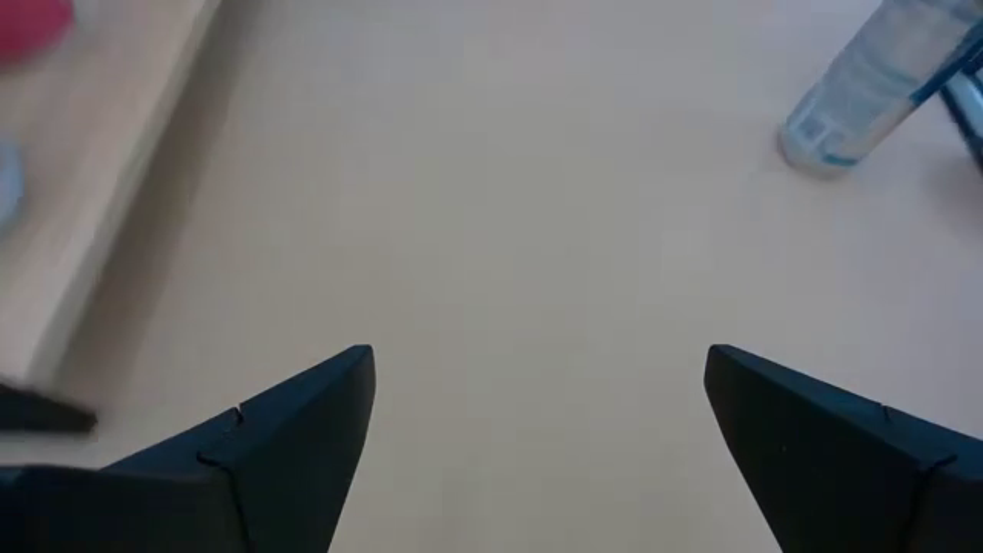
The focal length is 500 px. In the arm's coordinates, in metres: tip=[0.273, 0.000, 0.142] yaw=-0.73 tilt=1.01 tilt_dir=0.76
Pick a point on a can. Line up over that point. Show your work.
Can: pixel (916, 40)
Where the gripper would land: (485, 506)
Error right in the image: about 0.201 m
Error up in the image: about 0.194 m
Image right, in the arm's axes = (cos(yaw), sin(yaw)) = (cos(-0.73), sin(-0.73)) = (0.745, -0.667)
Image up, in the arm's axes = (-sin(yaw), cos(yaw)) = (0.667, 0.745)
Move = error right * image right + error up * image up = 0.201 * (0.745, -0.667) + 0.194 * (0.667, 0.745) = (0.279, 0.010) m
New position = tip + move = (0.273, 0.000) + (0.279, 0.010) = (0.552, 0.010) m
Length of the move = sqrt(0.279^2 + 0.010^2) = 0.279 m
Already lined up (within 0.02 m)? 0.279 >= 0.02, so no
